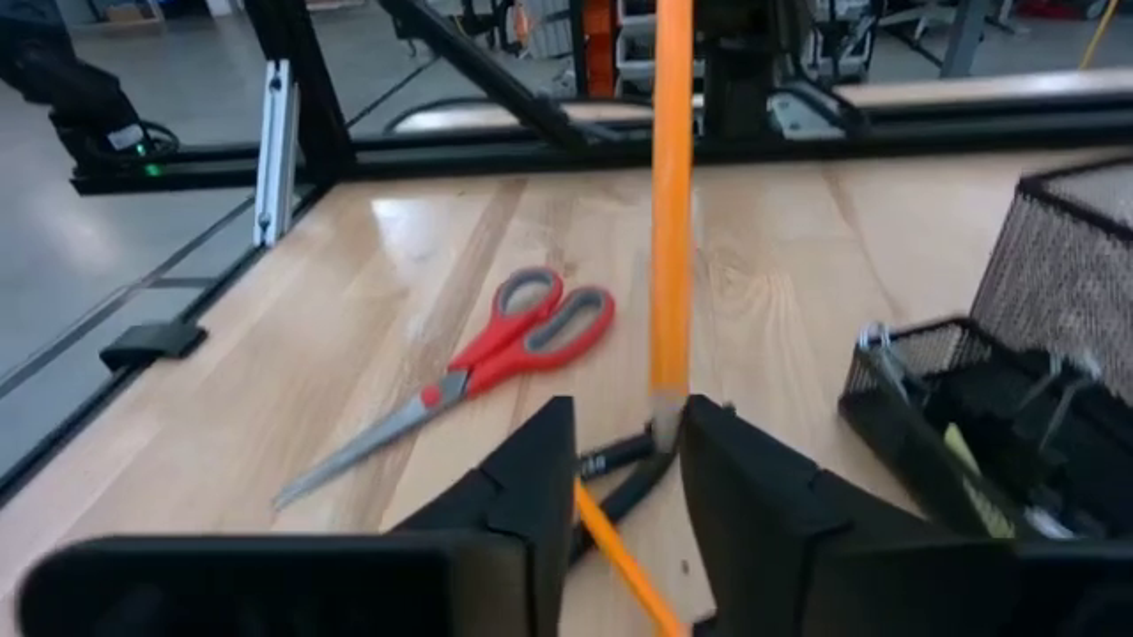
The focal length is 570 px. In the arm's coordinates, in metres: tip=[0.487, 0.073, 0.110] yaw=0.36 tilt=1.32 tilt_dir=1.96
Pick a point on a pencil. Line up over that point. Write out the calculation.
Pencil: pixel (608, 542)
Spot straight below the gripper: below the image
Offset right in the image ~ -0.010 m
Offset up in the image ~ 0.039 m
Image right, in the arm's axes = (cos(yaw), sin(yaw)) = (cos(0.36), sin(0.36)) = (0.936, 0.352)
Image up, in the arm's axes = (-sin(yaw), cos(yaw)) = (-0.352, 0.936)
Move = offset right * image right + offset up * image up = -0.010 * (0.936, 0.352) + 0.039 * (-0.352, 0.936) = (-0.023, 0.033) m
Goal = tip + move = (0.487, 0.073) + (-0.023, 0.033) = (0.464, 0.106) m
Length of the move = sqrt((-0.023)**2 + 0.033**2) = 0.040 m
Already lined up (within 0.02 m)? 0.040 >= 0.02, so no
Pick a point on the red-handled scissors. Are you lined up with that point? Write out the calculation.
Red-handled scissors: pixel (544, 328)
Spot straight below the gripper: below the image
Offset right in the image ~ -0.037 m
Offset up in the image ~ 0.170 m
Image right, in the arm's axes = (cos(yaw), sin(yaw)) = (cos(0.36), sin(0.36)) = (0.936, 0.352)
Image up, in the arm's axes = (-sin(yaw), cos(yaw)) = (-0.352, 0.936)
Move = offset right * image right + offset up * image up = -0.037 * (0.936, 0.352) + 0.170 * (-0.352, 0.936) = (-0.094, 0.146) m
Goal = tip + move = (0.487, 0.073) + (-0.094, 0.146) = (0.393, 0.219) m
Length of the move = sqrt((-0.094)**2 + 0.146**2) = 0.174 m
Lined up (within 0.02 m)? 0.174 >= 0.02, so no
